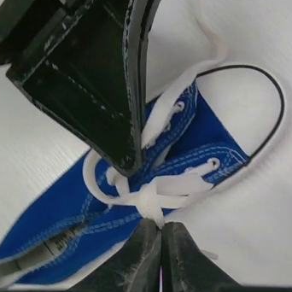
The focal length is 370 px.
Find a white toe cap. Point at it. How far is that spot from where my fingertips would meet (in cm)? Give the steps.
Where the fingertips would meet: at (161, 229), depth ≈ 14.9 cm
White toe cap: at (240, 100), depth ≈ 25.9 cm
Forward = object depth - fingertip depth = 25.9 - 14.9 = 11.0 cm
Right of the fingertips ≈ 5.4 cm
Down from the fingertips ≈ -7.7 cm
Distance = sqrt(forward^2 + right^2 + down^2) = sqrt(11.0^2 + 5.4^2 + (-7.7)^2) = 14.5 cm
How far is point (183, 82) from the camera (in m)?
0.27
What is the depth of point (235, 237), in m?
0.29
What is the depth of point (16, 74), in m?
0.18
